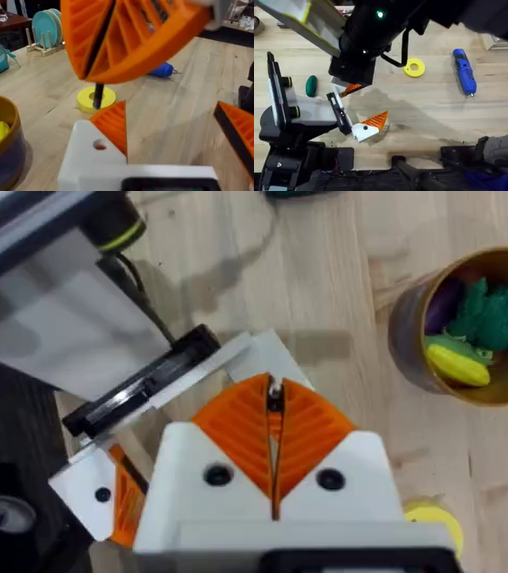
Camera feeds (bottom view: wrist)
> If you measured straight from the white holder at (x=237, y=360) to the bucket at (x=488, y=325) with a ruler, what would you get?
Around 26.6 centimetres, point to point.
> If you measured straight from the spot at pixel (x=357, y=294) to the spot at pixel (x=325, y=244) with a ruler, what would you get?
Around 6.4 centimetres, point to point.
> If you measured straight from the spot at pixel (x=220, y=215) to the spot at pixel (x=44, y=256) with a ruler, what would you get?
Around 30.3 centimetres, point to point.
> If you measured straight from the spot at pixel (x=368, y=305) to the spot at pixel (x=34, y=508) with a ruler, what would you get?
Around 134.3 centimetres, point to point.
